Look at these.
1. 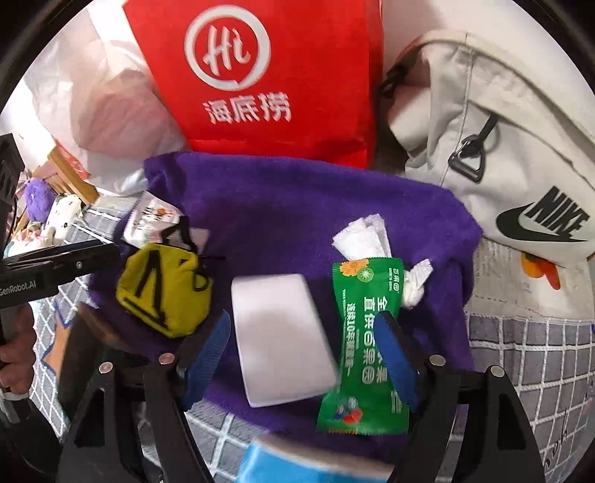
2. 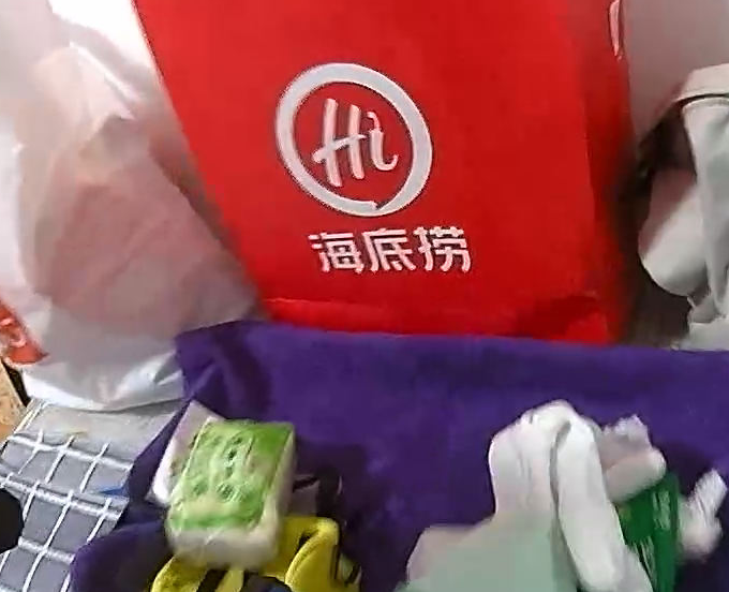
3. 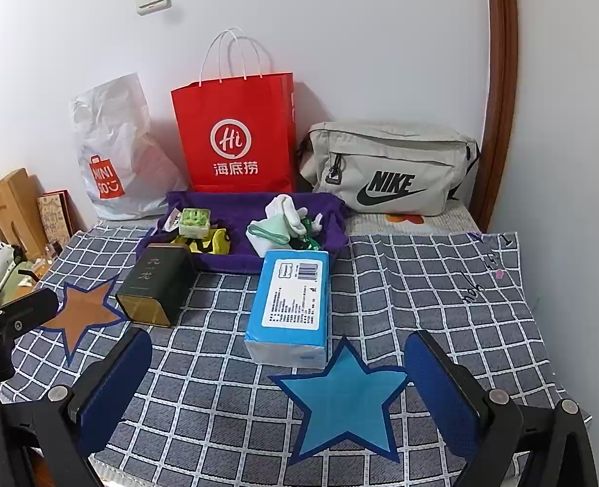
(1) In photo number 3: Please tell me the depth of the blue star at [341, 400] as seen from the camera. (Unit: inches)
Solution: 11.8 in
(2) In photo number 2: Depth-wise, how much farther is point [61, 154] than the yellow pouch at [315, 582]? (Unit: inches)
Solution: 3.7 in
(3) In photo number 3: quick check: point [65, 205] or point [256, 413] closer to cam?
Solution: Point [256, 413]
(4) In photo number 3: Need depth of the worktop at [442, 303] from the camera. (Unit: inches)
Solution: 15.7 in
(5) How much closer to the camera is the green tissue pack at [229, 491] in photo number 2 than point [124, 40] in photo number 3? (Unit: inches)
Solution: 8.3 in
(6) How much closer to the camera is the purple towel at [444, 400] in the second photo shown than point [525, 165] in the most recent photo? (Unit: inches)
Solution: 5.6 in
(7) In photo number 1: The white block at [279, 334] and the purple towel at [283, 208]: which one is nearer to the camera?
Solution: The white block
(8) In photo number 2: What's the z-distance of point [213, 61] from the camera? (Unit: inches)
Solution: 13.0 in
